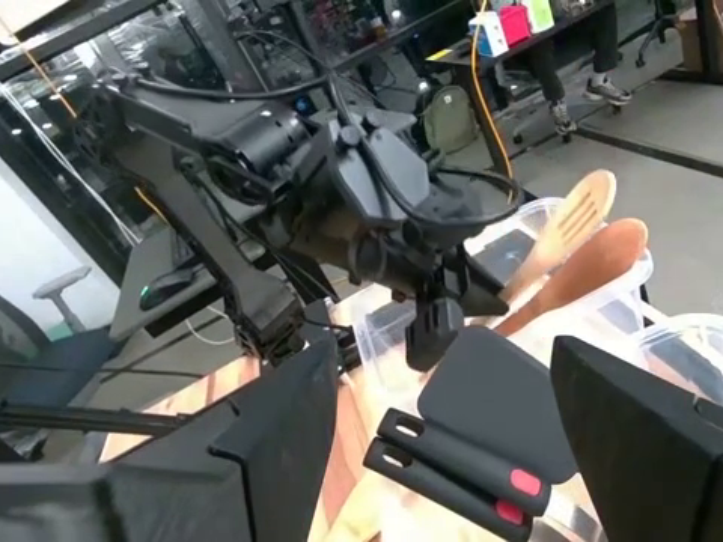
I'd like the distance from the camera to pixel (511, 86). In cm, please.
351.6 cm
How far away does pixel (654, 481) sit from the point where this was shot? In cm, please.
6.6 cm
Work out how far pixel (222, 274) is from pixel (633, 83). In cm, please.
354.9 cm
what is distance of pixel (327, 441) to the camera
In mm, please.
95 mm
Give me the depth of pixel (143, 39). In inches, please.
127.4 in
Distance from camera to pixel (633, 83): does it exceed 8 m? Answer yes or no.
No
